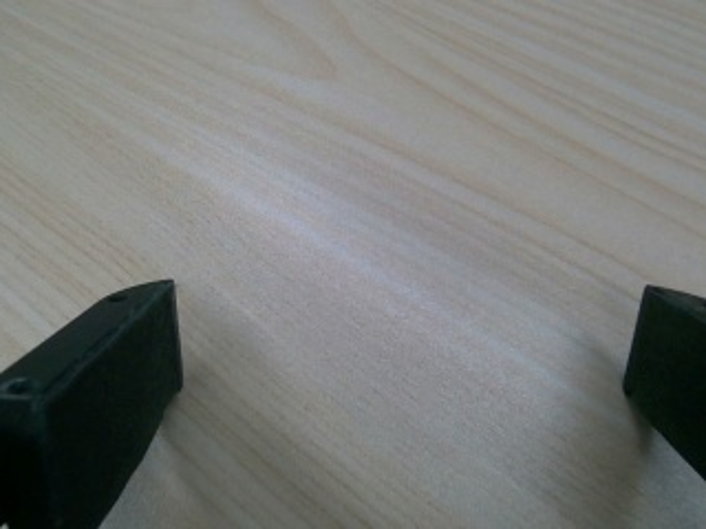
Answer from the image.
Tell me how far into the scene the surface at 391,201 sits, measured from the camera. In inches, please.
4.7 inches

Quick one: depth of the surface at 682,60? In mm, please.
141 millimetres

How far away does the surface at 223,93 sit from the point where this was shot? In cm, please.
13.6 centimetres

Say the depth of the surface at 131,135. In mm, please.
129 millimetres

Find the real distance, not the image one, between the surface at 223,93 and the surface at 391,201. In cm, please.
5.9 centimetres

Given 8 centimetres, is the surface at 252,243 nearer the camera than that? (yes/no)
no

